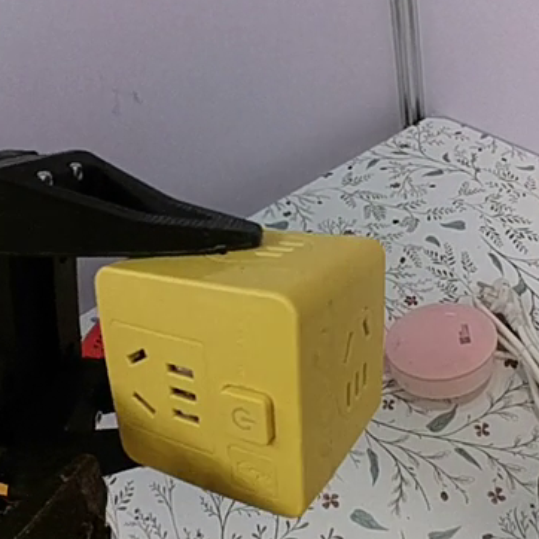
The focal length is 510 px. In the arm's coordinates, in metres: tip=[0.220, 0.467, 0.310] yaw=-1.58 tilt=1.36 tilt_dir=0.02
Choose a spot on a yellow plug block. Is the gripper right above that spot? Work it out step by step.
Yellow plug block: pixel (246, 353)
Going straight down, the gripper lands: below the picture
Gap right in the picture: about -0.012 m
Gap up in the picture: about 0.024 m
Picture right, in the arm's axes = (cos(yaw), sin(yaw)) = (cos(-1.58), sin(-1.58)) = (-0.009, -1.000)
Picture up, in the arm's axes = (-sin(yaw), cos(yaw)) = (1.000, -0.009)
Move = gap right * picture right + gap up * picture up = -0.012 * (-0.009, -1.000) + 0.024 * (1.000, -0.009) = (0.024, 0.012) m
Target = tip + move = (0.220, 0.467) + (0.024, 0.012) = (0.244, 0.479) m
Distance to move = sqrt(0.024^2 + 0.012^2) = 0.027 m
Lined up (within 0.02 m)? 0.027 >= 0.02, so no
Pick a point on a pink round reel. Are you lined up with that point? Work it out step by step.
Pink round reel: pixel (441, 346)
Going straight down, the gripper lands: below the picture
Gap right in the picture: about 0.066 m
Gap up in the picture: about 0.233 m
Picture right, in the arm's axes = (cos(yaw), sin(yaw)) = (cos(-1.58), sin(-1.58)) = (-0.009, -1.000)
Picture up, in the arm's axes = (-sin(yaw), cos(yaw)) = (1.000, -0.009)
Move = gap right * picture right + gap up * picture up = 0.066 * (-0.009, -1.000) + 0.233 * (1.000, -0.009) = (0.232, -0.068) m
Target = tip + move = (0.220, 0.467) + (0.232, -0.068) = (0.452, 0.399) m
Distance to move = sqrt(0.232^2 + (-0.068)^2) = 0.242 m
Lined up (within 0.02 m)? 0.242 >= 0.02, so no
